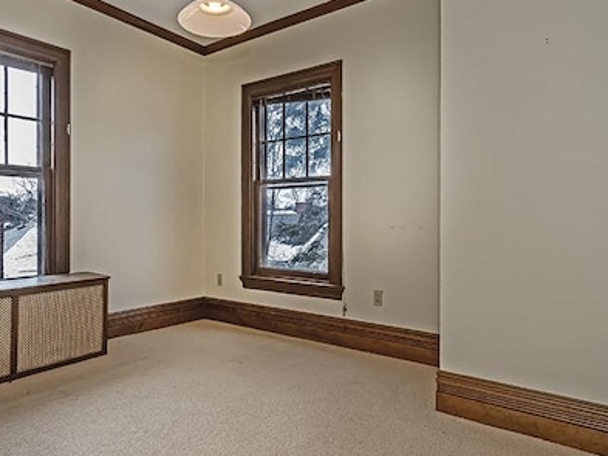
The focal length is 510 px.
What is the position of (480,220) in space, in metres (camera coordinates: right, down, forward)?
(0.89, -0.04, 2.69)

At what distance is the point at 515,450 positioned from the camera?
2367 mm

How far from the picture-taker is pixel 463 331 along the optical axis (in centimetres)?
275

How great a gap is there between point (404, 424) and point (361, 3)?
10.2ft

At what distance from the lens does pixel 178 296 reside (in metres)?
4.80

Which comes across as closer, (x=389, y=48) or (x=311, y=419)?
(x=311, y=419)

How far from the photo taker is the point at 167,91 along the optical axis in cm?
465

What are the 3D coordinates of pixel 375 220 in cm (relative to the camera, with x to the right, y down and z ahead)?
(54, -6, 401)

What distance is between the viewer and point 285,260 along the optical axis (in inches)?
181

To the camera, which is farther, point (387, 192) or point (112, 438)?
point (387, 192)

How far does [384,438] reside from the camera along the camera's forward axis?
2.44 m

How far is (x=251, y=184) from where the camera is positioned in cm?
470

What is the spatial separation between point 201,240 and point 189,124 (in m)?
1.17

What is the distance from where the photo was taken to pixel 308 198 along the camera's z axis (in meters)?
4.44

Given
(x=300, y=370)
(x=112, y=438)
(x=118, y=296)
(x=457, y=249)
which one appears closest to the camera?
(x=112, y=438)

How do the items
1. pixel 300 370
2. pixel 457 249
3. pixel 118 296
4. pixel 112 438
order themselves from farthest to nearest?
pixel 118 296 > pixel 300 370 > pixel 457 249 > pixel 112 438

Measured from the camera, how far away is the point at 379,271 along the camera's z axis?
398cm

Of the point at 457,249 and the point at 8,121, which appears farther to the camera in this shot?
the point at 8,121

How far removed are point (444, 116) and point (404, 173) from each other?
1062mm

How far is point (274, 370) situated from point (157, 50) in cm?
305

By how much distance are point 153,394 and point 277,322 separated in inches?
68.6

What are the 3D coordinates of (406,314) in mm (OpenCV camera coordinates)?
(736, 634, 3843)

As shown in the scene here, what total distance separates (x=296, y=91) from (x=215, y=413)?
9.43ft
